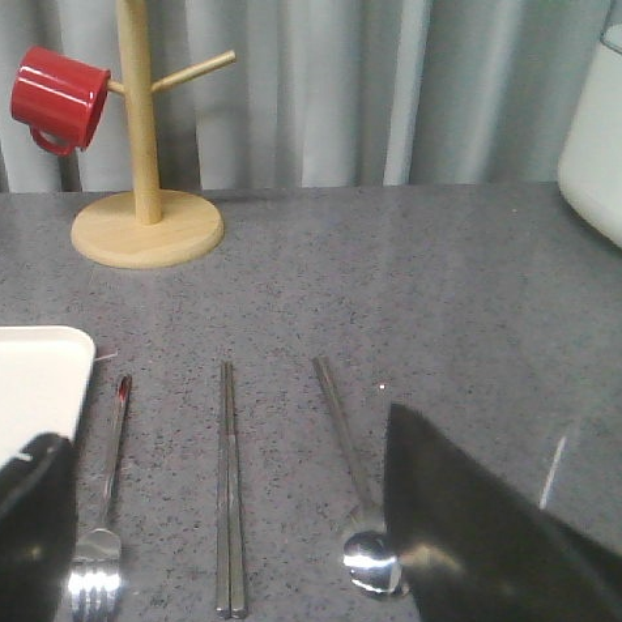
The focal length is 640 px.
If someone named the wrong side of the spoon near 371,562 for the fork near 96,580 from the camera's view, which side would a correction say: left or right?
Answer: left
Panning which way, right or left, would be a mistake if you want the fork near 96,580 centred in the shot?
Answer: right
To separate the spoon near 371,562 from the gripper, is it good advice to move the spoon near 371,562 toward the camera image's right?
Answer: yes
